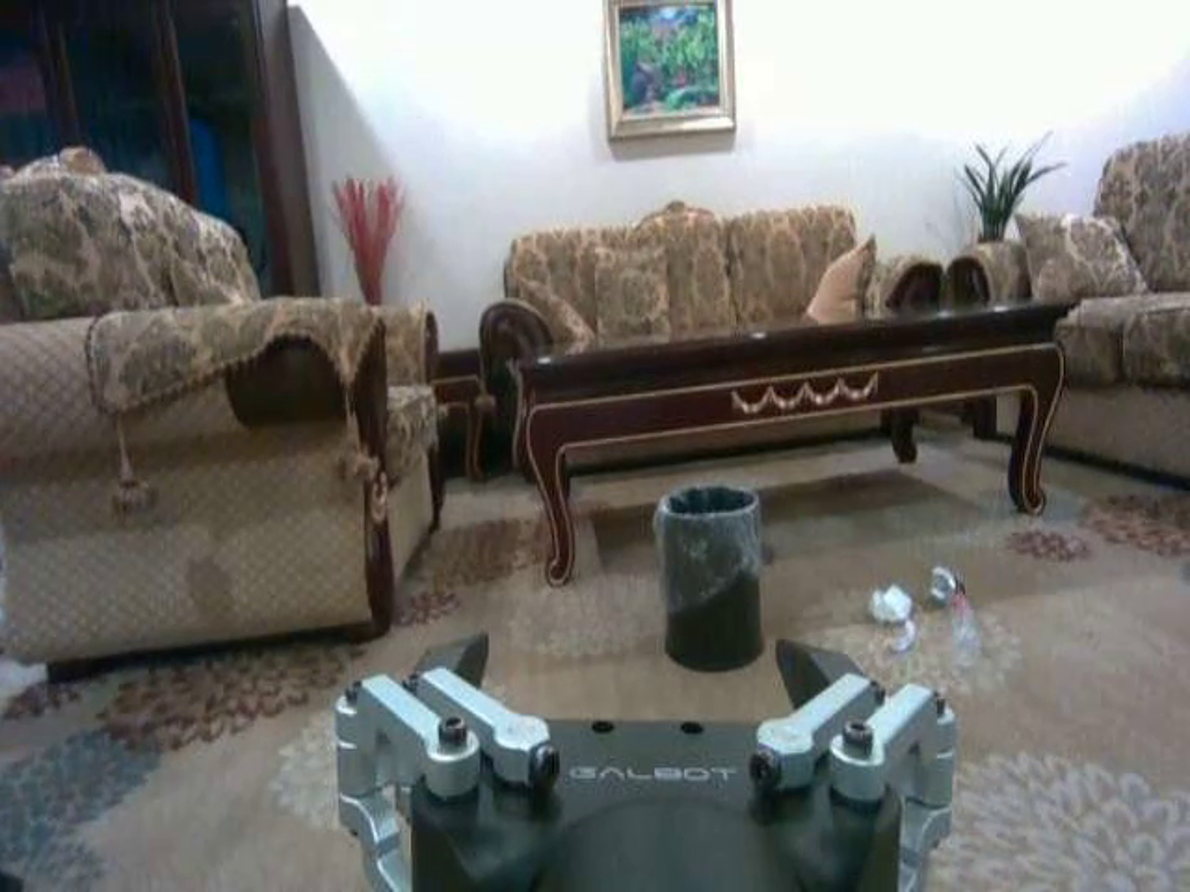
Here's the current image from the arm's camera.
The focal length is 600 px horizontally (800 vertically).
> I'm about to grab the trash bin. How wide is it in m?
0.2m.
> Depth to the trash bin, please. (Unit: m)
1.2m.
